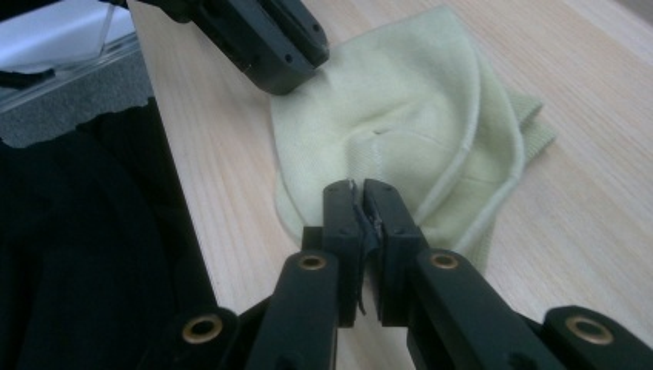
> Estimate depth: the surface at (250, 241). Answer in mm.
126 mm.
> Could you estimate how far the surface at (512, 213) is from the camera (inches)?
4.6 in.
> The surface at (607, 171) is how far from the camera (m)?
0.120 m.
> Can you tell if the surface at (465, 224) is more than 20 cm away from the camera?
No.
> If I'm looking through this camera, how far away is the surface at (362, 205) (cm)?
9.2 cm.
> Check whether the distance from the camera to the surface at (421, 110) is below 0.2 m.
Yes.
